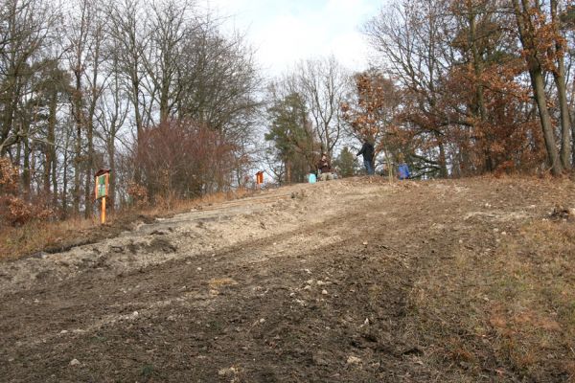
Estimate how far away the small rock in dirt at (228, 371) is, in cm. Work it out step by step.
Edges: (218, 372), (237, 369)
True size ~ 16.4 cm
Size in pixels = sqrt((237 - 218)**2 + (372 - 369)**2) = 19 px
Focal length ~ 480 px
Distance from the camera = focal length * true size / size in pixels = 480 * 16.4 / 19 = 414.3 cm
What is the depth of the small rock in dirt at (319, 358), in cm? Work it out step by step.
Edges: (312, 359), (327, 359)
True size ~ 13.1 cm
Size in pixels = 327 - 312 = 15 px
Distance from the camera = focal length * true size / size in pixels = 480 * 13.1 / 15 = 419.2 cm
